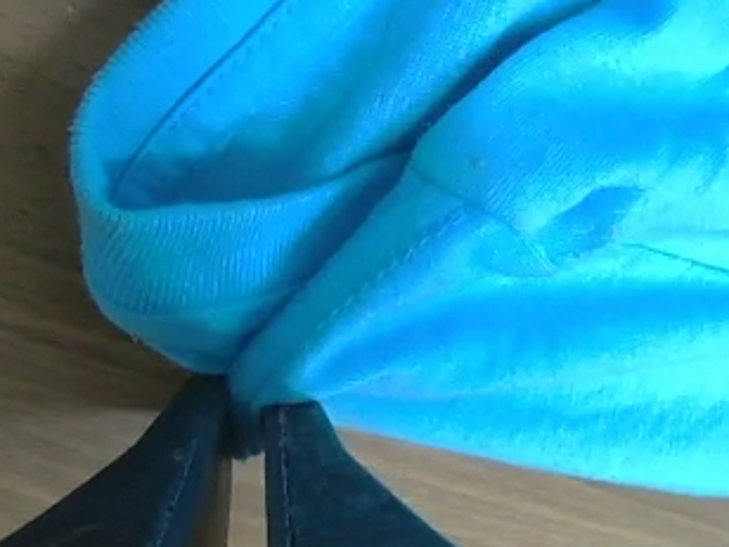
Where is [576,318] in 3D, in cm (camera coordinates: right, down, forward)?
(3.6, 0.8, 16.3)

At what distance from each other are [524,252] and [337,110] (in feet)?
0.13

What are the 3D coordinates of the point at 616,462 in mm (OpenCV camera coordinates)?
(49, 37, 184)

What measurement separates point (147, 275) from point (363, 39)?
4.4cm

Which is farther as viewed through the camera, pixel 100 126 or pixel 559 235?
pixel 559 235

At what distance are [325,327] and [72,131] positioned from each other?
0.05 meters

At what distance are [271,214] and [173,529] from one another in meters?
0.06

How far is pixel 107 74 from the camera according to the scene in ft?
0.38

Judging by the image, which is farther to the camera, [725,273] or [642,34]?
[725,273]

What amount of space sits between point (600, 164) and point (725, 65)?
2.6 centimetres

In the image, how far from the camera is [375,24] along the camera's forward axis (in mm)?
128

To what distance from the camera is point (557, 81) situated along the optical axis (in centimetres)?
13.7

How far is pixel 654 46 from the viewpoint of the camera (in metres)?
0.14

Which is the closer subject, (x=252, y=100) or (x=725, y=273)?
(x=252, y=100)

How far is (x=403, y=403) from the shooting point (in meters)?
0.16

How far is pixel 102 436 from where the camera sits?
0.15 m

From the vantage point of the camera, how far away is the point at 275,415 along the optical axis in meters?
0.12

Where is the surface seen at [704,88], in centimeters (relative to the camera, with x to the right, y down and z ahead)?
(5.2, -2.8, 14.8)

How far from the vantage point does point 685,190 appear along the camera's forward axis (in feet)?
0.48

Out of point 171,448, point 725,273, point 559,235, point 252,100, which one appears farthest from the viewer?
point 725,273

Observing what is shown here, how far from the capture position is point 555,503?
0.20 m

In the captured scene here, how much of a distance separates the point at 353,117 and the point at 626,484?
116mm

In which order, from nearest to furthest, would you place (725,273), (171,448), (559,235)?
(171,448)
(559,235)
(725,273)
